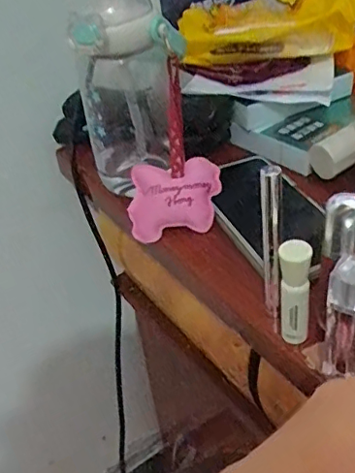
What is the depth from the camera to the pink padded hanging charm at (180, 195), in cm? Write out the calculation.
Edge pixels: (127, 209), (214, 209)
Real size across the line of sight ≈ 7.2 cm
Size in pixels = 214 - 127 = 87 px
Focal length ≈ 550 px
Depth = focal length * real size / size in pixels = 550 * 7.2 / 87 = 45.5 cm
